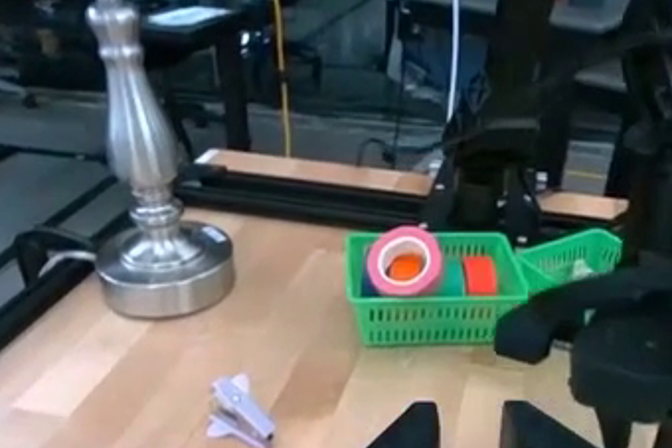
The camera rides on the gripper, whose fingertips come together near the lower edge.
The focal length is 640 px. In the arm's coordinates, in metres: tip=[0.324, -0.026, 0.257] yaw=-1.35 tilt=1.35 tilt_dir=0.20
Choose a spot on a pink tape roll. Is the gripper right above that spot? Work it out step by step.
Pink tape roll: pixel (408, 241)
Going straight down, the gripper lands: below the picture
Offset right in the picture: about 0.003 m
Offset up in the picture: about 0.410 m
Picture right, in the arm's axes = (cos(yaw), sin(yaw)) = (cos(-1.35), sin(-1.35)) = (0.219, -0.976)
Picture up, in the arm's axes = (-sin(yaw), cos(yaw)) = (0.976, 0.219)
Move = offset right * picture right + offset up * picture up = 0.003 * (0.219, -0.976) + 0.410 * (0.976, 0.219) = (0.401, 0.087) m
Goal = tip + move = (0.324, -0.026) + (0.401, 0.087) = (0.725, 0.061) m
Distance to move = sqrt(0.401^2 + 0.087^2) = 0.410 m
Lined up (within 0.02 m)? 0.410 >= 0.02, so no
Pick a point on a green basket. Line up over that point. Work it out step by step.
Green basket: pixel (398, 320)
Going straight down, the gripper lands: below the picture
Offset right in the picture: about -0.001 m
Offset up in the picture: about 0.373 m
Picture right, in the arm's axes = (cos(yaw), sin(yaw)) = (cos(-1.35), sin(-1.35)) = (0.219, -0.976)
Picture up, in the arm's axes = (-sin(yaw), cos(yaw)) = (0.976, 0.219)
Move = offset right * picture right + offset up * picture up = -0.001 * (0.219, -0.976) + 0.373 * (0.976, 0.219) = (0.364, 0.083) m
Goal = tip + move = (0.324, -0.026) + (0.364, 0.083) = (0.688, 0.057) m
Distance to move = sqrt(0.364^2 + 0.083^2) = 0.373 m
Lined up already (within 0.02 m)? 0.373 >= 0.02, so no
